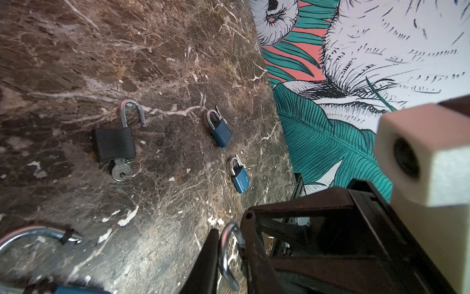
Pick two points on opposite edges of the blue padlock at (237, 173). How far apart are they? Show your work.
Real size ≈ 6.2 cm
Edge pixels: (232, 158), (244, 190)
Apparent size = √((244 - 232)² + (190 - 158)²) = 34 px
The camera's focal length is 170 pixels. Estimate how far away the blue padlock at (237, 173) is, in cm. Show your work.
Distance = focal length · real size / apparent size = 170 · 6.2 / 34 = 31.0 cm
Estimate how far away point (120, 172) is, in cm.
15.7
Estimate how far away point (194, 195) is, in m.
0.231
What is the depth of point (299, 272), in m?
0.093
